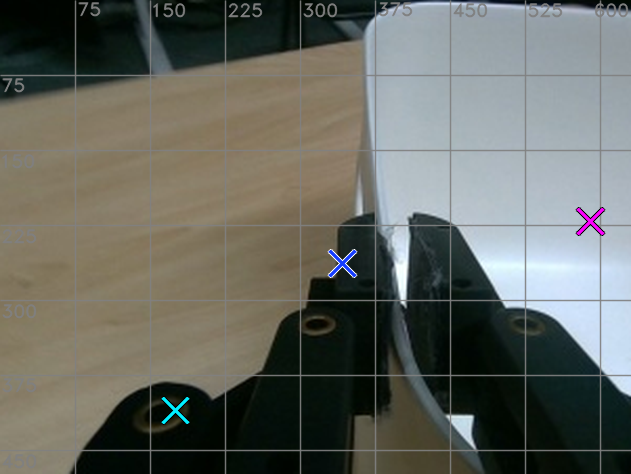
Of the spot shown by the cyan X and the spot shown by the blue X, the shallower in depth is the spot shown by the cyan X.
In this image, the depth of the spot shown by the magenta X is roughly 25.0 centimeters.
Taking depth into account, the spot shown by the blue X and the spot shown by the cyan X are 4.1 centimeters apart.
